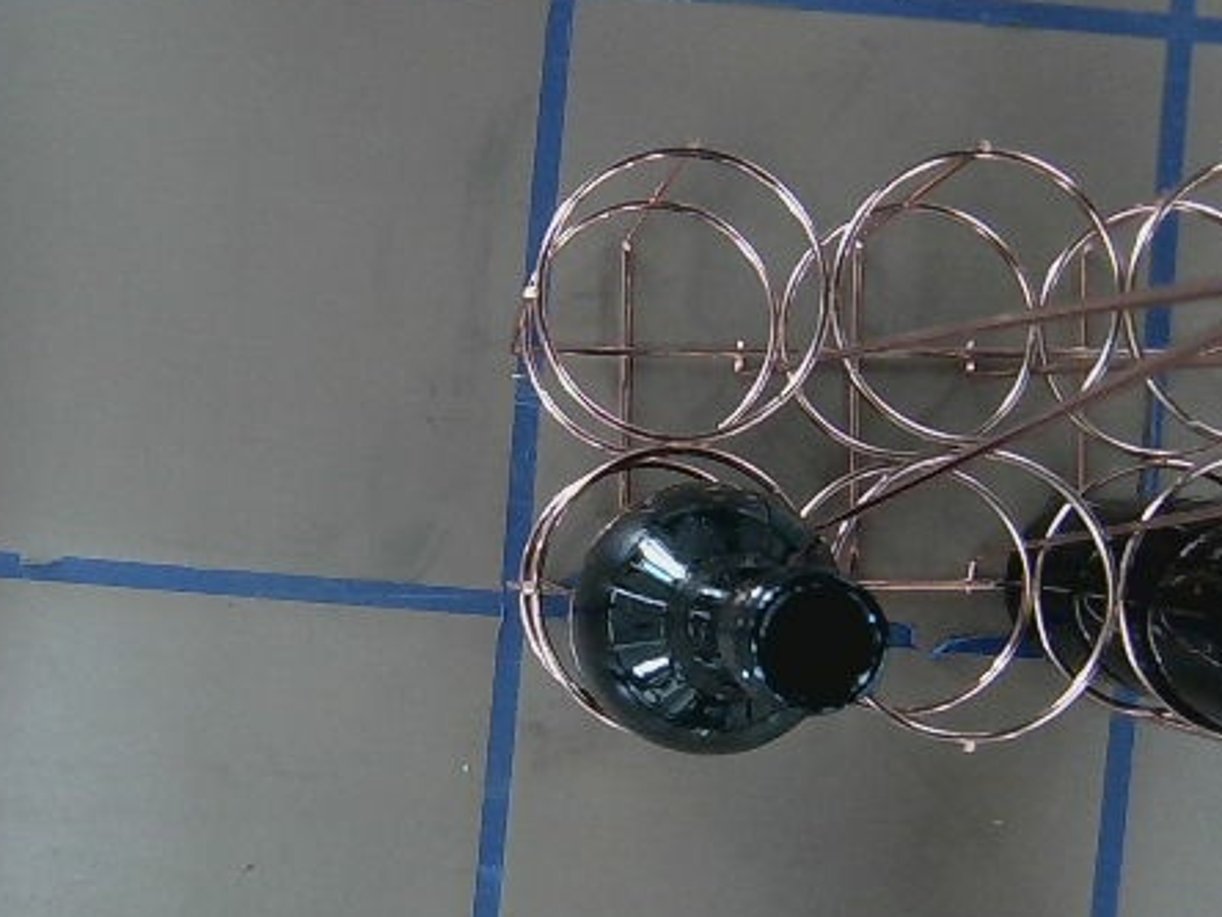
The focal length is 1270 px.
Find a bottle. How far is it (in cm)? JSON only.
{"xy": [719, 631], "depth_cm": 26.8}
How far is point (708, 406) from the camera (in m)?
0.486
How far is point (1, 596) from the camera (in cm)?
48.9
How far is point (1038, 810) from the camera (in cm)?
49.1
